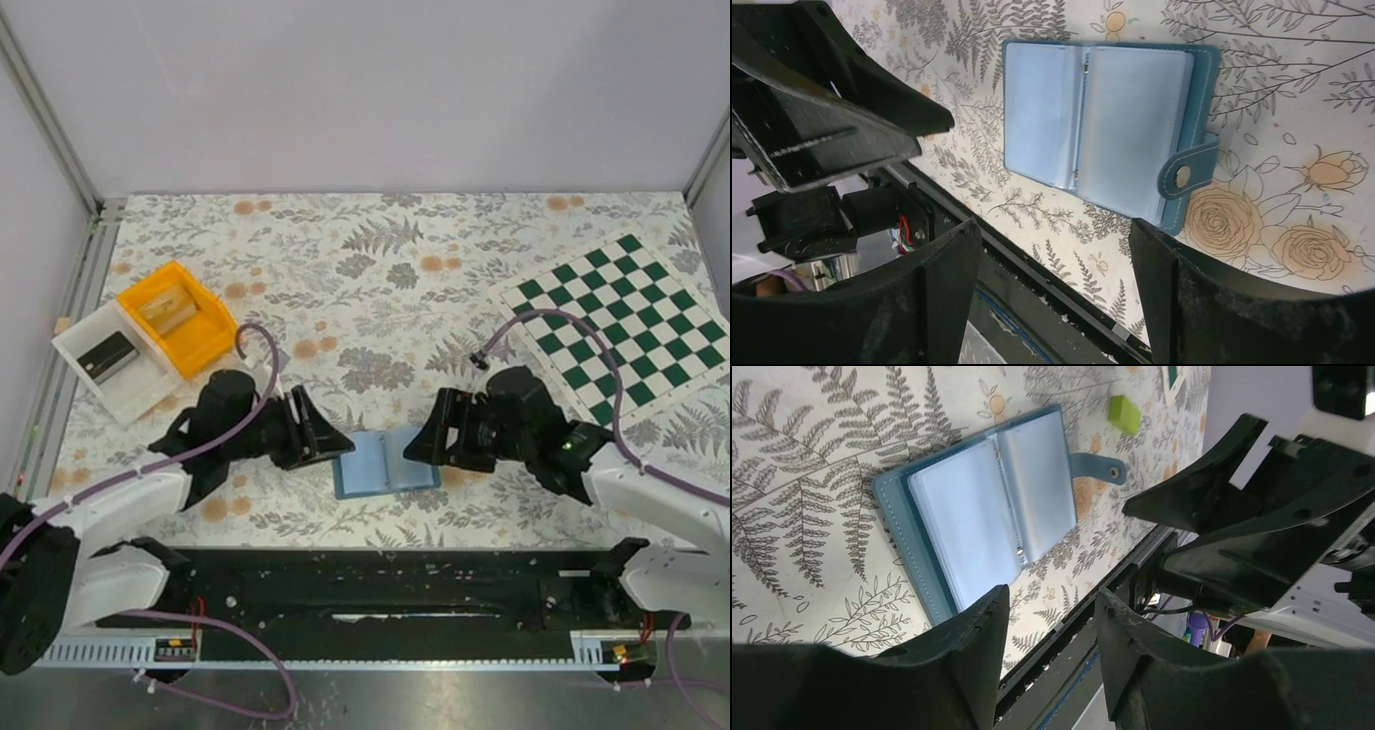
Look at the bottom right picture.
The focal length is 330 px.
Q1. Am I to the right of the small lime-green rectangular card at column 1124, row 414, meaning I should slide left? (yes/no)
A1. no

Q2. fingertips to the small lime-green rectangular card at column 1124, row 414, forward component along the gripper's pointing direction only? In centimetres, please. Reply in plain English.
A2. Depth-wise, along the approach, the small lime-green rectangular card at column 1124, row 414 lies in front of the fingers by 23 centimetres.

